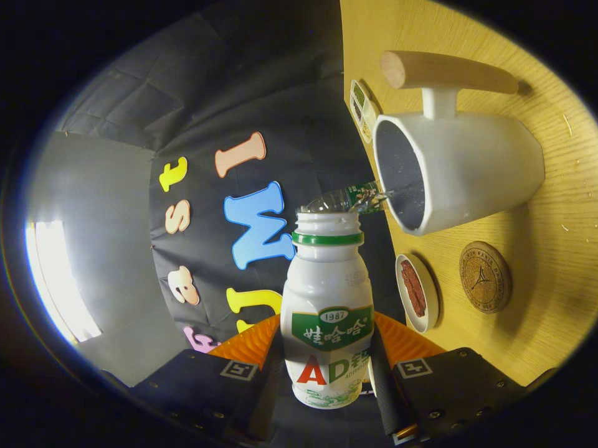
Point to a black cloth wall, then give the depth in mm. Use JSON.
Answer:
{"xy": [225, 112], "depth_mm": 965}

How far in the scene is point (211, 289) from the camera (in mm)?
904

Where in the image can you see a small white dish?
(418, 292)

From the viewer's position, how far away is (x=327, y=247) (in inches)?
3.88

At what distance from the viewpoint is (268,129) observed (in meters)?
0.890

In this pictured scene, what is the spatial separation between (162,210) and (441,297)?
4.482 feet

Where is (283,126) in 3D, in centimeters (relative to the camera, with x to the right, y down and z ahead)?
(-9.3, -53.0, 87.1)

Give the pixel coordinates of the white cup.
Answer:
[461, 171]

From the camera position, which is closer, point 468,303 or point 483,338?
point 483,338

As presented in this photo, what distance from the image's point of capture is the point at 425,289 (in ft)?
0.947

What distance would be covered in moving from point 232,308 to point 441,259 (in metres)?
0.900

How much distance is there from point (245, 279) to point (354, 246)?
2.774 ft

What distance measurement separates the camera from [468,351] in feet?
0.156

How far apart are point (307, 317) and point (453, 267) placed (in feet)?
0.870

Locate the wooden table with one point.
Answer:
[574, 205]

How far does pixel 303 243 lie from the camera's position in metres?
0.103

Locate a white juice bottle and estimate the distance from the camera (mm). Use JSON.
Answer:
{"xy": [327, 298], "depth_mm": 92}

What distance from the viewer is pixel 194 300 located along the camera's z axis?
936mm

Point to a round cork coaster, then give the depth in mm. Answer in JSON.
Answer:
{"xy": [484, 276], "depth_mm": 149}

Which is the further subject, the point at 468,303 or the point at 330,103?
the point at 330,103

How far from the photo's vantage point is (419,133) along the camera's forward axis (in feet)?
0.234

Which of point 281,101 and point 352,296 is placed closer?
point 352,296

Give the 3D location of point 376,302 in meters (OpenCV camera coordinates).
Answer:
(0.293, 0.351, 0.699)
